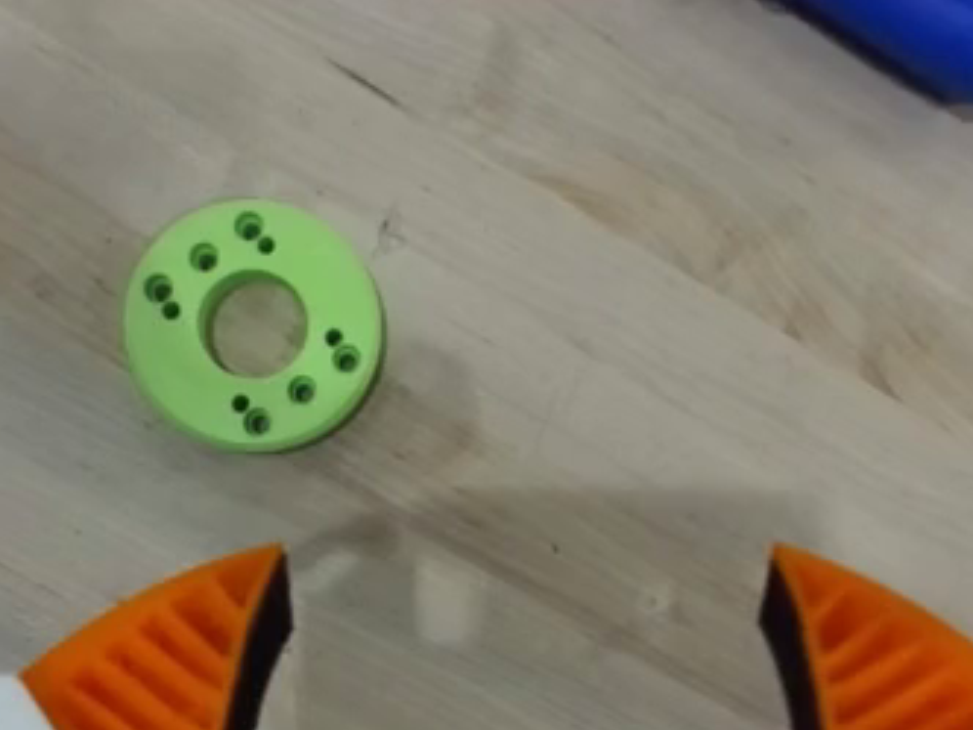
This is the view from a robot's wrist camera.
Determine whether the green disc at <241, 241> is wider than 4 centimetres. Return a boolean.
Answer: True
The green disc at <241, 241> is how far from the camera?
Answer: It's about 37.1 centimetres away.
